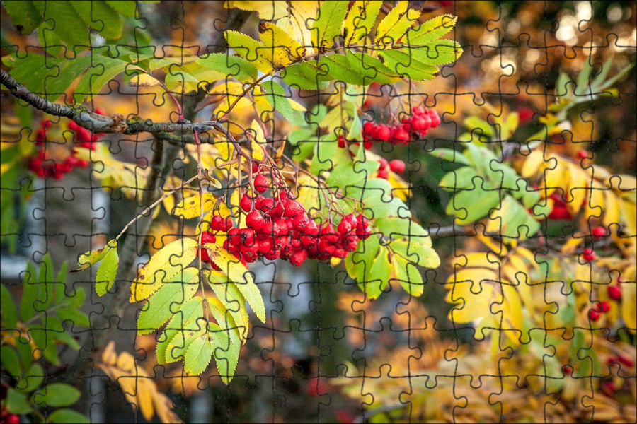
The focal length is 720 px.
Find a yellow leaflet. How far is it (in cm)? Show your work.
Pixel: (163, 268)
Opposite edges: (129, 298), (194, 239)
Size in the image = √((194 − 129)² + (298 − 239)²) = 88 px
Actual size ≈ 4.8 cm
Distance = focal length × actual size / size in the image = 720 × 4.8 / 88 = 39.3 cm
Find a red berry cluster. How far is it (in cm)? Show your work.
Pixel: (286, 231)
Opposite edges: (204, 234), (369, 235)
Size in the image = √((369 − 204)² + (235 − 234)²) = 165 px
Actual size ≈ 9.2 cm
Distance = focal length × actual size / size in the image = 720 × 9.2 / 165 = 40.1 cm
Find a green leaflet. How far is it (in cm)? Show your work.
Pixel: (168, 300)
Opposite edges: (137, 331), (198, 270)
Size in the image = √((198 − 137)² + (331 − 270)²) = 86 px
Actual size ≈ 4.7 cm
Distance = focal length × actual size / size in the image = 720 × 4.7 / 86 = 39.3 cm
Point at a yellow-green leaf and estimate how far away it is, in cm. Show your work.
Pixel: (238, 277)
Opposite edges: (211, 243), (265, 321)
Size in the image = √((265 − 211)² + (321 − 243)²) = 95 px
Actual size ≈ 5.2 cm
Distance = focal length × actual size / size in the image = 720 × 5.2 / 95 = 39.4 cm
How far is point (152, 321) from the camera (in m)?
0.384
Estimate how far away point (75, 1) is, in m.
0.373
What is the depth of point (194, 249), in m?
0.400
